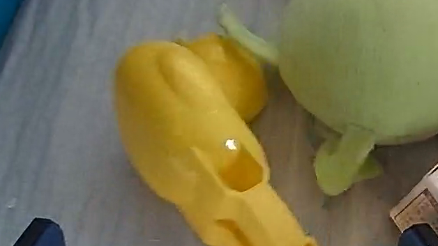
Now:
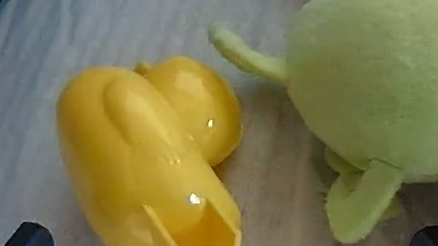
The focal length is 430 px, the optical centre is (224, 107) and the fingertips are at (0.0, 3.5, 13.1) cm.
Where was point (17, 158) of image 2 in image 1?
[48, 142]
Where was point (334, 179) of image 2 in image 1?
[321, 143]
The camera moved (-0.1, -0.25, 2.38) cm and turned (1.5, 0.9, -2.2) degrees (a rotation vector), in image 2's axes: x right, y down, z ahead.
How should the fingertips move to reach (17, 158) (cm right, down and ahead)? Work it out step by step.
Match in image 1: (48, 142)
Lens distortion: too large to triangulate
Depth ≈ 14.1 cm
Right of the camera ≈ -7.4 cm
Down from the camera ≈ 1.9 cm
From the fingertips = (right, down, depth) - fingertips = (-7.4, 1.9, 14.1) - (0.0, 3.5, 13.1) = (-7.4, -1.6, 1.0) cm
Is that point where the fingertips would close? no
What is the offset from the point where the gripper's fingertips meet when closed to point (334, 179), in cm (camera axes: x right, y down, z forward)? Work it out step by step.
Match in image 1: (321, 143)
Lens distortion: small
Without the rotation = (321, 143) rotated by (-1.5, -0.9, 2.2) degrees = (313, 158)
Shift in x = 313 - 334 = -21 px
Pixels from centre = 313 - 224 = 89 px
Depth = (focal length * move right - pixels from centre * move ahead) / shift = (430 * (-0.1) - 89 * 2.38) / (-21) = (-43 - 211.82) / (-21) = -254.82 / (-21) = 12.1 cm
Right of the camera = (x - centre x) * depth / focal length = (334 - 224) * 12.1 / 430 = 3.1 cm
Down from the camera = (y - centre y) * depth / focal length = (179 - 107) * 12.1 / 430 = 2.0 cm
From the fingertips = (right, down, depth) - fingertips = (3.1, 2.0, 12.1) - (0.0, 3.5, 13.1) = (3.1, -1.5, -1.0) cm
Is that point where the fingertips would close? maybe
